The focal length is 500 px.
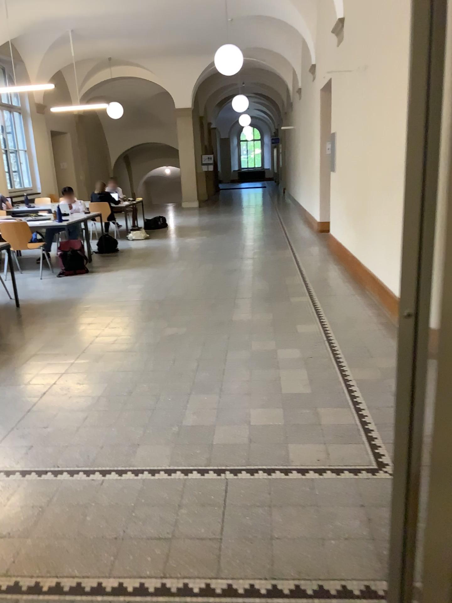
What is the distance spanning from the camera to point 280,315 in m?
4.81

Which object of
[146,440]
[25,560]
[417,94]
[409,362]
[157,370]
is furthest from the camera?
[157,370]

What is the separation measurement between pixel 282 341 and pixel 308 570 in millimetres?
2427

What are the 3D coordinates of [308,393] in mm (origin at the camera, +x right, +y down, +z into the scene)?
(542, 639, 3256)

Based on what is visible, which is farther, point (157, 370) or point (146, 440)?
point (157, 370)

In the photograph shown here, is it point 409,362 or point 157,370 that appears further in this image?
point 157,370

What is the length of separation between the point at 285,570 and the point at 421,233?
4.57 feet

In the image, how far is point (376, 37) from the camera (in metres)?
4.73

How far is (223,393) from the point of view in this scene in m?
3.31

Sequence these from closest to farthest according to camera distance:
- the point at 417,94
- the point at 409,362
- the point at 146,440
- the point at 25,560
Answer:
1. the point at 417,94
2. the point at 409,362
3. the point at 25,560
4. the point at 146,440

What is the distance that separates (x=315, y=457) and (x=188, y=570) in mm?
928

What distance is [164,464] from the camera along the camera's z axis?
254 cm

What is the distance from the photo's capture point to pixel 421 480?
1147mm

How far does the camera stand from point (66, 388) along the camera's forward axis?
3463mm

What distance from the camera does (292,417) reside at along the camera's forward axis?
117 inches

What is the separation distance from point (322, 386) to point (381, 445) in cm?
78

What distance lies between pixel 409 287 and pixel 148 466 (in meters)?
1.83

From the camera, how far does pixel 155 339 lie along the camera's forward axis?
4363 millimetres

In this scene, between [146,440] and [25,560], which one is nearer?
[25,560]

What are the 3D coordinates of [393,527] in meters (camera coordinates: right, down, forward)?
(0.44, 0.60, 1.30)

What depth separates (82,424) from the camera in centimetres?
298

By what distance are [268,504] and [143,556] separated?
1.90 ft

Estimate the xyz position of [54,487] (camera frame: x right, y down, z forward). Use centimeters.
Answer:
(-81, 92, 239)
